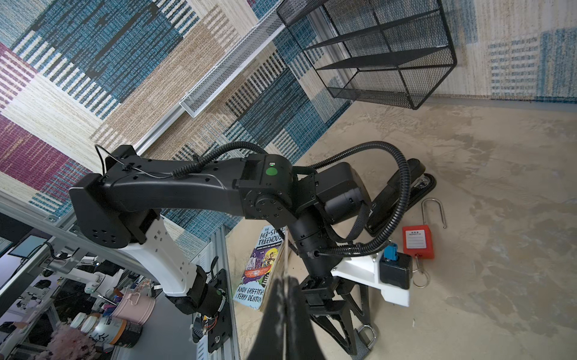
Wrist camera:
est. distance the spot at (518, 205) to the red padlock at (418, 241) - 5 inches
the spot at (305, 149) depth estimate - 33 inches
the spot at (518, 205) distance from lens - 11 inches
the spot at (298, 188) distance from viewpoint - 11 inches
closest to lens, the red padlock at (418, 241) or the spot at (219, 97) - the red padlock at (418, 241)
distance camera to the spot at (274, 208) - 10 inches
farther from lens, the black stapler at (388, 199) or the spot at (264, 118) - the spot at (264, 118)
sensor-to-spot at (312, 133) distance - 33 inches
